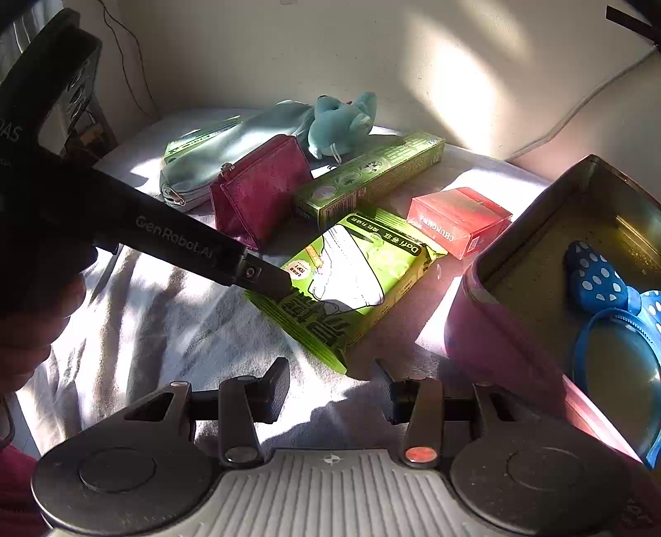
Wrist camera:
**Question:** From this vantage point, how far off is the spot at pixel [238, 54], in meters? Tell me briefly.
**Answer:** From where the picture was taken, the spot at pixel [238, 54] is about 0.402 m away.

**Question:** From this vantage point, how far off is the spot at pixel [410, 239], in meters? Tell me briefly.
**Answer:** From where the picture was taken, the spot at pixel [410, 239] is about 0.212 m away.

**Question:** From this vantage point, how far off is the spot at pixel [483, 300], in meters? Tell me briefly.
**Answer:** From where the picture was taken, the spot at pixel [483, 300] is about 0.129 m away.

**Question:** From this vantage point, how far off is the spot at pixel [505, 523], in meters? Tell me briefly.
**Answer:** From where the picture was taken, the spot at pixel [505, 523] is about 0.033 m away.

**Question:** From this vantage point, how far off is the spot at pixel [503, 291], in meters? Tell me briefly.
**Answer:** From where the picture was taken, the spot at pixel [503, 291] is about 0.202 m away.

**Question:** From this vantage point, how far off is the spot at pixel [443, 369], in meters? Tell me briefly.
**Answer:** From where the picture was taken, the spot at pixel [443, 369] is about 0.171 m away.

